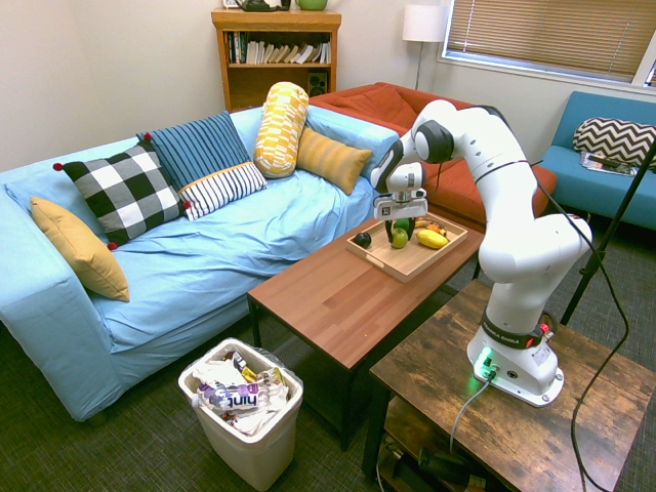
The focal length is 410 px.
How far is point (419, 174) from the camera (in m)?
1.322
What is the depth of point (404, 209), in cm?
148.7
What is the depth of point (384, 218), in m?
1.486
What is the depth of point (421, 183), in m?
1.335
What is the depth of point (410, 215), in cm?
150.1
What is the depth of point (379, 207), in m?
1.466
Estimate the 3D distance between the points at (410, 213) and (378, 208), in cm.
12.5
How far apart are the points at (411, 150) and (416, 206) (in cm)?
37.8
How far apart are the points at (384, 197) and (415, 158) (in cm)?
32.0
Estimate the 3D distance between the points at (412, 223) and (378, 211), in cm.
14.9
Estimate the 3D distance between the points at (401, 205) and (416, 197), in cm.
6.2
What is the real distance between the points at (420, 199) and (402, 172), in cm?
19.5
